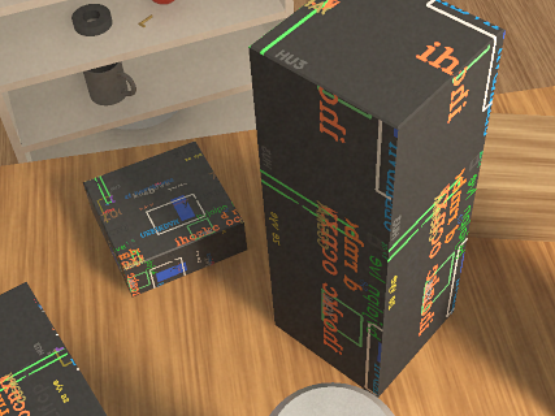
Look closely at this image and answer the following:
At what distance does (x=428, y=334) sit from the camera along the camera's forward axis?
1.619 ft

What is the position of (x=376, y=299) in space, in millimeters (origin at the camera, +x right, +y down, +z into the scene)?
(45, 42, 412)

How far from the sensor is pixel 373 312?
42.1 cm

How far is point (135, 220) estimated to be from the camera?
0.53 meters

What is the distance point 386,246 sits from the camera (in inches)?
14.85

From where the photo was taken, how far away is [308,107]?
1.159 feet

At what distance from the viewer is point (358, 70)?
34.3cm

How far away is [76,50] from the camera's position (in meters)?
1.61

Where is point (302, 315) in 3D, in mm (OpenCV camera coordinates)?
(13, 57, 478)

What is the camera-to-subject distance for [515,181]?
0.51m

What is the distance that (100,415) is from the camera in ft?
1.00
